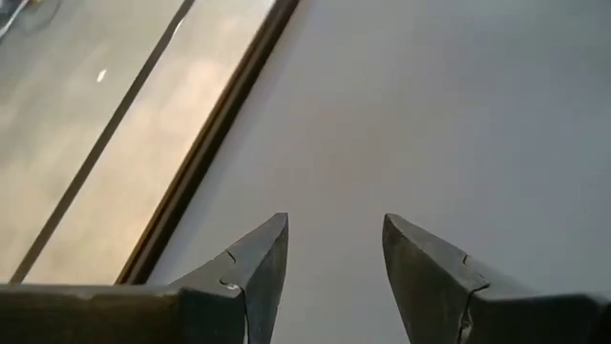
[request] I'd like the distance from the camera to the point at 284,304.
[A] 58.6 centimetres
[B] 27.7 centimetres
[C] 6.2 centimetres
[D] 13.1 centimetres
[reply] B
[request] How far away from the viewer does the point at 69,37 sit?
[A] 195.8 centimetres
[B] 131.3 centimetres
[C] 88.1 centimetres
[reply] A
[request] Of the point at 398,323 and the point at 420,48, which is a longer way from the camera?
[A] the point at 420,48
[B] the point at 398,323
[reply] A
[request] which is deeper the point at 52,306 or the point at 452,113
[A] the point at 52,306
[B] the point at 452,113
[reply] B
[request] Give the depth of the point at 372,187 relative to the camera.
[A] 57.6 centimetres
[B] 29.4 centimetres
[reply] B
